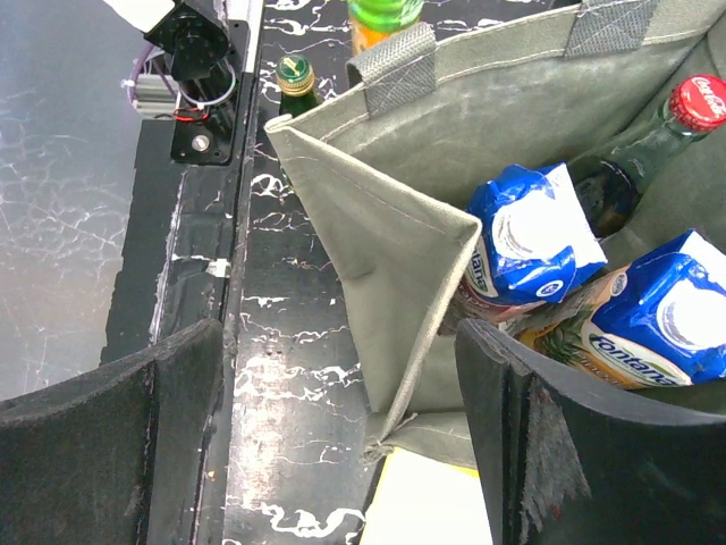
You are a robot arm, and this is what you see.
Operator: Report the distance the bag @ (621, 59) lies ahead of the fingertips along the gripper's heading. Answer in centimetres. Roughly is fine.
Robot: That'd be 15 cm.
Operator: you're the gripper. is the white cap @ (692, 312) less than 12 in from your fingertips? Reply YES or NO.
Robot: YES
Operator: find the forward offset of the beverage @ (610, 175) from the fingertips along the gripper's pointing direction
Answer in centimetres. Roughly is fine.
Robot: Something like 13 cm.
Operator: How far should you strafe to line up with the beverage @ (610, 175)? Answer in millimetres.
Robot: 161 mm right, roughly.
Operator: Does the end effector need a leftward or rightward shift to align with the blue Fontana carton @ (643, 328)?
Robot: For the blue Fontana carton @ (643, 328), it's right.
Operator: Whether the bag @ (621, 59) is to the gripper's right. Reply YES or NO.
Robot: YES
